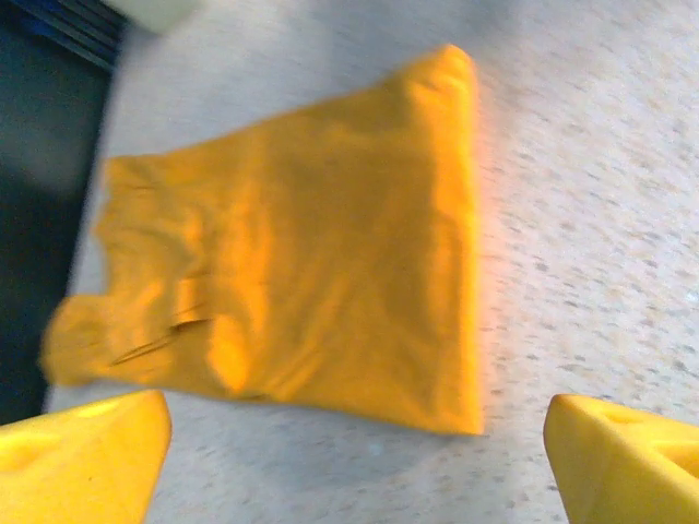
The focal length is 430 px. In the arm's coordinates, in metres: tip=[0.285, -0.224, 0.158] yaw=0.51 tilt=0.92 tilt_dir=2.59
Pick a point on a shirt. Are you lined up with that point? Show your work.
Shirt: pixel (305, 251)
Spot straight below the gripper: (517, 403)
Gap right in the picture: about -0.132 m
Gap up in the picture: about 0.100 m
Picture right, in the arm's axes = (cos(yaw), sin(yaw)) = (cos(0.51), sin(0.51)) = (0.873, 0.488)
Picture up, in the arm's axes = (-sin(yaw), cos(yaw)) = (-0.488, 0.873)
Move = gap right * picture right + gap up * picture up = -0.132 * (0.873, 0.488) + 0.100 * (-0.488, 0.873) = (-0.164, 0.023) m
Target = tip + move = (0.285, -0.224) + (-0.164, 0.023) = (0.121, -0.201) m
Length of the move = sqrt((-0.164)^2 + 0.023^2) = 0.166 m
Lined up (within 0.02 m)? 0.166 >= 0.02, so no
